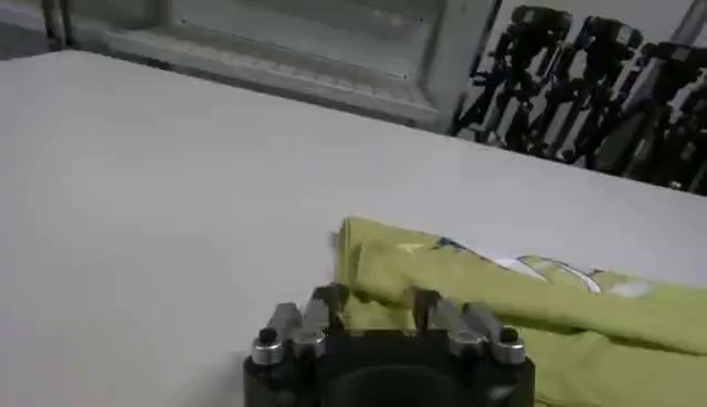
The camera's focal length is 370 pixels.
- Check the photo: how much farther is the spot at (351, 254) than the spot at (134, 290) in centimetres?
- about 6.6 centimetres
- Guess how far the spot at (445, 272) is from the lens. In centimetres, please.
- about 27.4 centimetres
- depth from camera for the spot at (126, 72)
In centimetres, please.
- about 51.6 centimetres
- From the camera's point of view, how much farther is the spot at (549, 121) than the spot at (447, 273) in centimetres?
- about 92.9 centimetres
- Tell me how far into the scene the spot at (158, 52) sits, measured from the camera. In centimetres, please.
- about 95.1 centimetres
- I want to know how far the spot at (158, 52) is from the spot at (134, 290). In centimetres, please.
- about 95.2 centimetres
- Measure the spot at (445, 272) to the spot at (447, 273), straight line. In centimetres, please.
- about 0.2 centimetres
